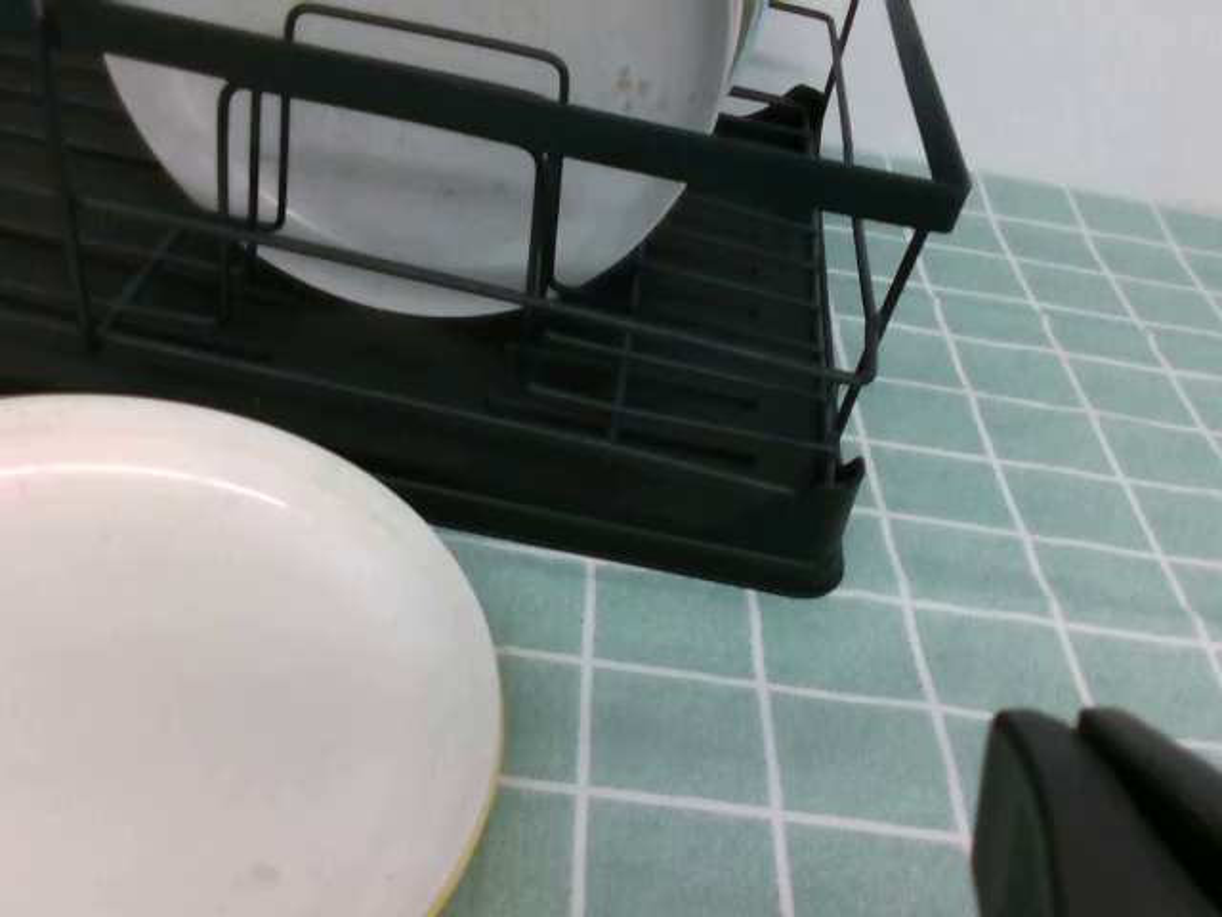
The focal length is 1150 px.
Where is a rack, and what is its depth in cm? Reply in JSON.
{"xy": [652, 415], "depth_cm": 36.5}
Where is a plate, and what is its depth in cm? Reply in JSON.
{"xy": [252, 688], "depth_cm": 28.3}
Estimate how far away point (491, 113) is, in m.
0.248
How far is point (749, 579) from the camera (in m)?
0.343
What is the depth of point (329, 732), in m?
0.277
